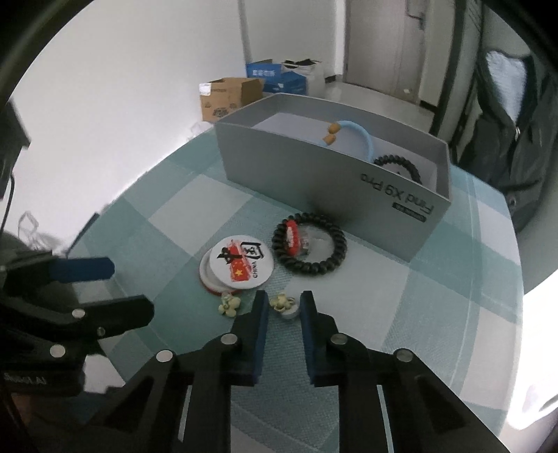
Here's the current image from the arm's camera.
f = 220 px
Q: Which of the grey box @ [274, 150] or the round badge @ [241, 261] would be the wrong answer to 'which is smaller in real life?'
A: the grey box
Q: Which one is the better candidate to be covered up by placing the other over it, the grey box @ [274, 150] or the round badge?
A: the round badge
